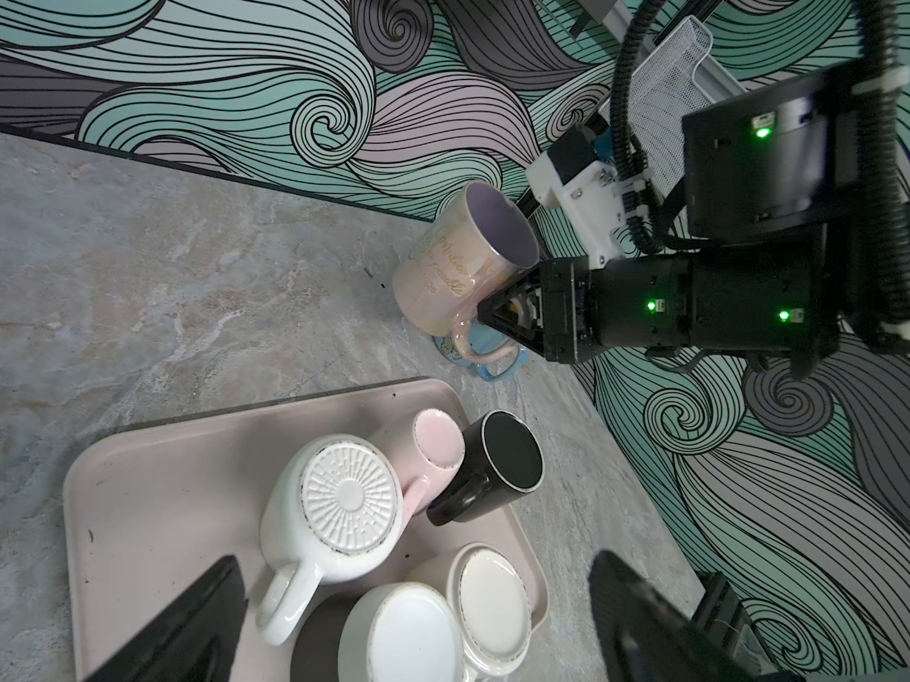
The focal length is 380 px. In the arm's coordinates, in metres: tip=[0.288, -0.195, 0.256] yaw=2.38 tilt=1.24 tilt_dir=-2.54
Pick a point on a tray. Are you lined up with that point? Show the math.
Tray: at (154, 496)
Going straight down, the gripper lands at: (223, 660)
Error right in the picture ≈ -0.074 m
Error up in the picture ≈ 0.088 m
Picture right, in the arm's axes = (cos(yaw), sin(yaw)) = (cos(2.38), sin(2.38)) = (-0.724, 0.690)
Picture up, in the arm's axes = (-sin(yaw), cos(yaw)) = (-0.690, -0.724)
Move = error right × picture right + error up × picture up = -0.074 × (-0.724, 0.690) + 0.088 × (-0.690, -0.724) = (-0.007, -0.115) m
New position = tip + move = (0.288, -0.195) + (-0.007, -0.115) = (0.281, -0.310) m
Distance to move = √((-0.007)² + (-0.115)²) = 0.115 m
Lined up (within 0.02 m)? 0.115 ≥ 0.02, so no
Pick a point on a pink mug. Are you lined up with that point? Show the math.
Pink mug: at (453, 269)
Going straight down, the gripper lands at: (223, 660)
Error right in the picture ≈ 0.080 m
Error up in the picture ≈ 0.235 m
Picture right, in the arm's axes = (cos(yaw), sin(yaw)) = (cos(2.38), sin(2.38)) = (-0.724, 0.690)
Picture up, in the arm's axes = (-sin(yaw), cos(yaw)) = (-0.690, -0.724)
Move = error right × picture right + error up × picture up = 0.080 × (-0.724, 0.690) + 0.235 × (-0.690, -0.724) = (-0.220, -0.115) m
New position = tip + move = (0.288, -0.195) + (-0.220, -0.115) = (0.068, -0.310) m
Distance to move = √((-0.220)² + (-0.115)²) = 0.248 m
Lined up (within 0.02 m)? 0.248 ≥ 0.02, so no
